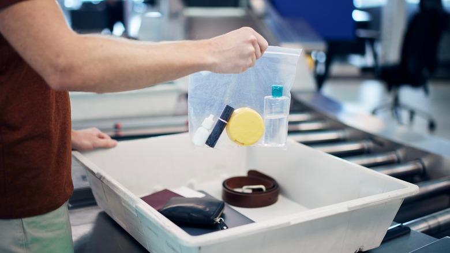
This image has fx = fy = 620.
Operator: How far is it from the toiletry item seen at (276,118) over to the yellow round container seen at (245,126) in metres? A rough figure will do.
Robot: ~0.1 m
Operator: Judging true size rather than image size, which is larger, the toiletry item seen at (276,118) or the small white dropper bottle seen at (203,131)?
Robot: the toiletry item
